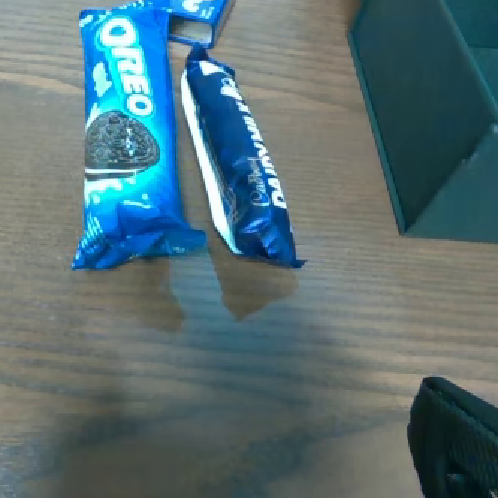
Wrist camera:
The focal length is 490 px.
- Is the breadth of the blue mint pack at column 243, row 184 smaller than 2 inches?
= Yep.
